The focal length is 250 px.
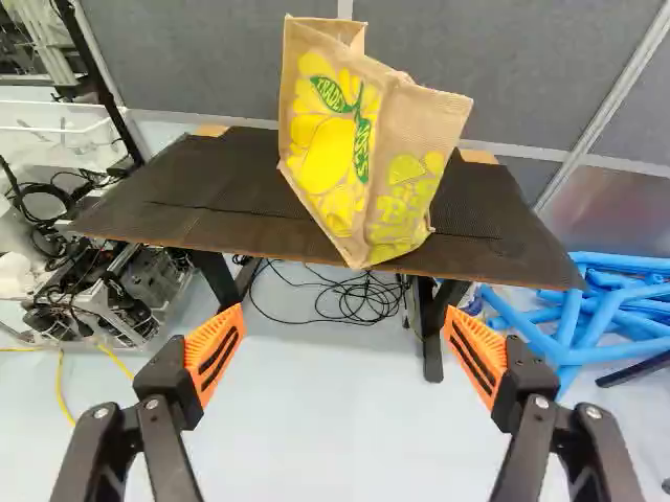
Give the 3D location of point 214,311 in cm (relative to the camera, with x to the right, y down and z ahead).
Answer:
(-57.5, 22.6, 110.8)

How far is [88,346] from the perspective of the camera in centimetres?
92.5

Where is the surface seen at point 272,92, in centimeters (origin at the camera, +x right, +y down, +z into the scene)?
(-26.0, -61.4, 91.1)

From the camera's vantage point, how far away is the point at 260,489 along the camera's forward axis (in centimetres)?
72.2

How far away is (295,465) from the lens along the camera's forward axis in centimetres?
76.7

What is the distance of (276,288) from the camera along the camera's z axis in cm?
121.6

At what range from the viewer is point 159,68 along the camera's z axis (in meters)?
0.91

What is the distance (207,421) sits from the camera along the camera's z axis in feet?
2.72

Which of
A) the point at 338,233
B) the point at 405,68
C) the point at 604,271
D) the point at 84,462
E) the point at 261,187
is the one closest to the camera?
the point at 84,462

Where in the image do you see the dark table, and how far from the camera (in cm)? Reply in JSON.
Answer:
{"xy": [168, 204], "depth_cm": 58.5}

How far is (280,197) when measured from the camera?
0.63 meters

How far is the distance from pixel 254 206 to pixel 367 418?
0.79 m

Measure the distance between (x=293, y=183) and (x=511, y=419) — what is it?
2.081 ft

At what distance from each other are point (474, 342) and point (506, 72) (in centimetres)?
101.6

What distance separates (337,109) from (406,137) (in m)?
0.23

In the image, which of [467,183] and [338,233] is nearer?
[338,233]

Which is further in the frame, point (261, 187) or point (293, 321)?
point (293, 321)

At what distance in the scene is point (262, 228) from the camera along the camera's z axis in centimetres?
53.9
